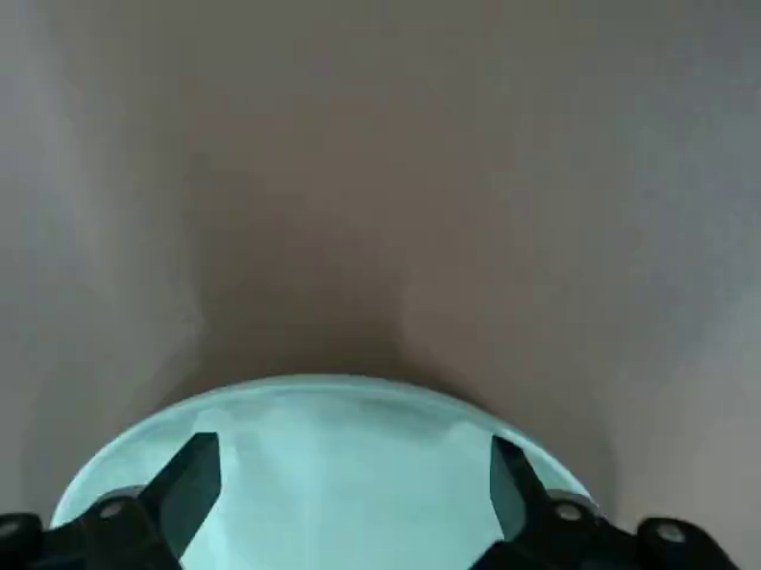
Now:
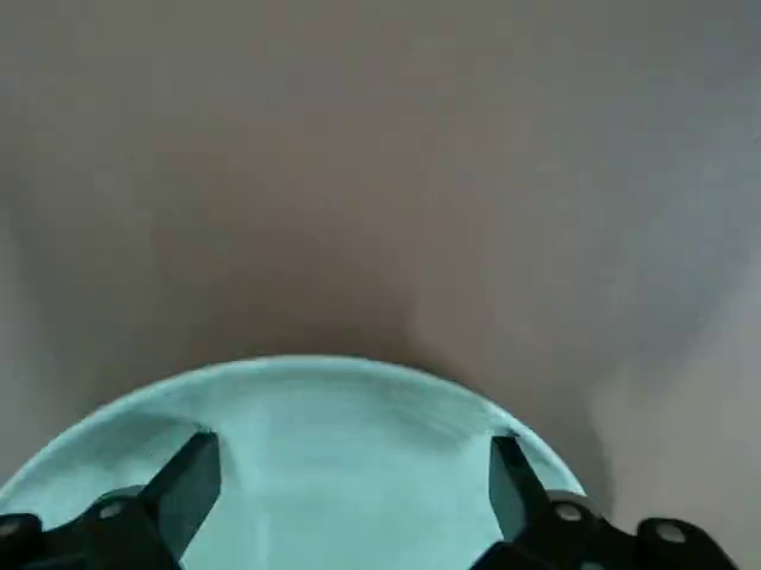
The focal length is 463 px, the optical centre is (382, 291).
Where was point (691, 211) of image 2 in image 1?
out of view
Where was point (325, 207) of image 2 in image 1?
out of view
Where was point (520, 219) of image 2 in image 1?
out of view
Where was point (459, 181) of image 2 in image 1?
out of view
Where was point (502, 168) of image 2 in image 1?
out of view
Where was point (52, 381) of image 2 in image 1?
[224, 213]
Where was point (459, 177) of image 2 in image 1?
out of view
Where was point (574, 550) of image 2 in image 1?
on the gripper
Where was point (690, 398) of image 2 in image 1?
out of view
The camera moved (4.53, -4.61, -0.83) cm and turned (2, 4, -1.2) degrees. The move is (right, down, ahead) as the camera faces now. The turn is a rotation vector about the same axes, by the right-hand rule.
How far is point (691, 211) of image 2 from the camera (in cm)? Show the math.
In image 1: out of view, so can't triangulate
Depth ≈ 12.6 cm
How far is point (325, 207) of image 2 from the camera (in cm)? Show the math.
In image 1: out of view, so can't triangulate
Depth ≈ 12.1 cm
